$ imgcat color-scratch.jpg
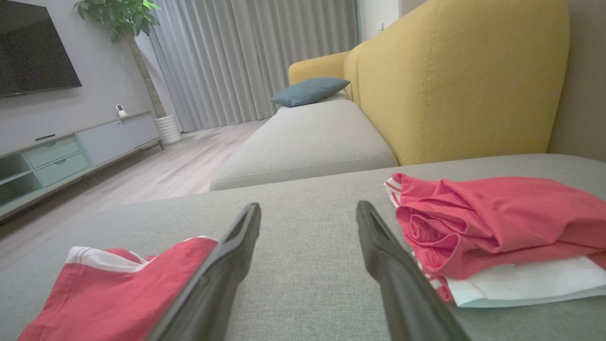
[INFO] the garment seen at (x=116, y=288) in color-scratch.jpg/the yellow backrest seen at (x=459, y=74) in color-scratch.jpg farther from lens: yellow backrest
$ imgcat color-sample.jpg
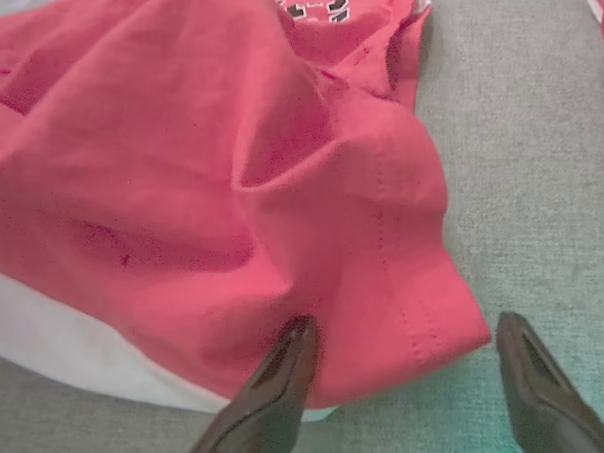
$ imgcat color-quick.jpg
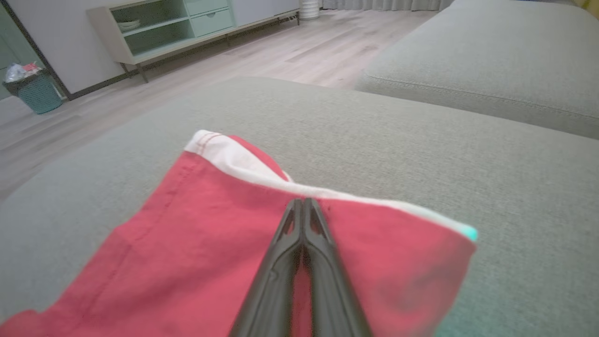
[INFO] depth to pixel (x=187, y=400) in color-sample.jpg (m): 0.128
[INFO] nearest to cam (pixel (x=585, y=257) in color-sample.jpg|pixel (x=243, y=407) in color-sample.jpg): pixel (x=243, y=407) in color-sample.jpg
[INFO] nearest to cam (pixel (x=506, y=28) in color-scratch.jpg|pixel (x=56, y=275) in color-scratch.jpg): pixel (x=56, y=275) in color-scratch.jpg
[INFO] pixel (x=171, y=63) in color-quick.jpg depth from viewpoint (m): 2.025
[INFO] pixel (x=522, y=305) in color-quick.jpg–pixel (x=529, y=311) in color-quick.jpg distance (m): 0.004
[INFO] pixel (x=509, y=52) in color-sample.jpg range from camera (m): 0.193
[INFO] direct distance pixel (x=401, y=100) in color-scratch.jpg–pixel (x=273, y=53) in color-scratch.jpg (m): 3.371
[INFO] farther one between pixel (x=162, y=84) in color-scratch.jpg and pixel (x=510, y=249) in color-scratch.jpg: pixel (x=162, y=84) in color-scratch.jpg
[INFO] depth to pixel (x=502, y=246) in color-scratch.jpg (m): 0.168
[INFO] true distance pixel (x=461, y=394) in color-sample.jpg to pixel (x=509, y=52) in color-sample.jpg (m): 0.157
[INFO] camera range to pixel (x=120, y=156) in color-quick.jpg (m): 0.289
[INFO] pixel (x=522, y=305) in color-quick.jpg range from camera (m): 0.116
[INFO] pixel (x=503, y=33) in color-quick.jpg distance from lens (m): 0.526
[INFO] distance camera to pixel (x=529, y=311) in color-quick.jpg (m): 0.113
